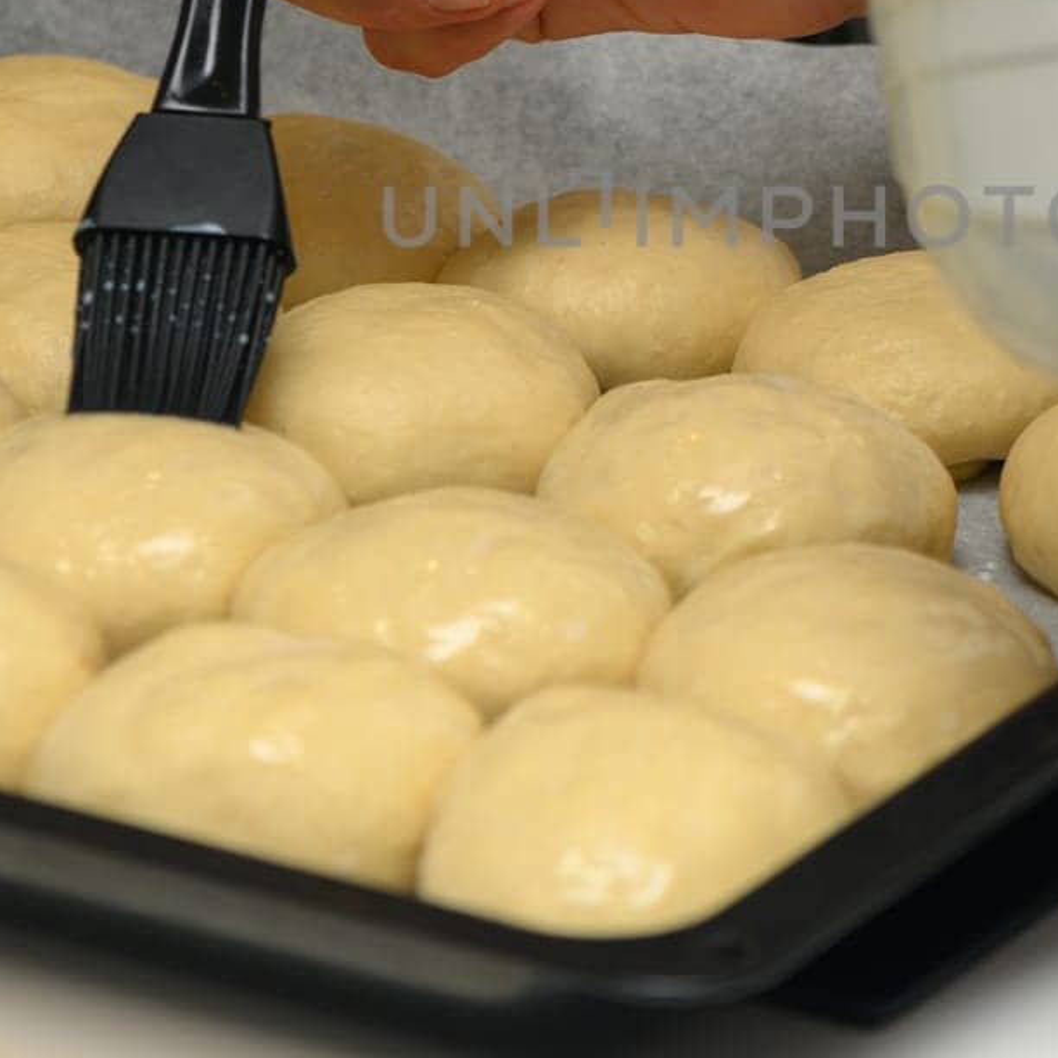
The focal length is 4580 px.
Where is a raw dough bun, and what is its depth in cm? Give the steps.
Position in the image: (263, 745)
Edges: (49, 735), (452, 763)
Size in pixels = √((452 − 49)² + (763 − 735)²) = 404 px
Real size ≈ 7.0 cm
Depth = focal length × real size ÷ size in pixels = 4580 × 7.0 ÷ 404 = 79.4 cm
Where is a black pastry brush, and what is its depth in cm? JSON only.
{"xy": [203, 118], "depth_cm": 88.5}
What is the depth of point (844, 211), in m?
1.030
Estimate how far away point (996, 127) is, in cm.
71.7
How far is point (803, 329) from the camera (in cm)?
95.8
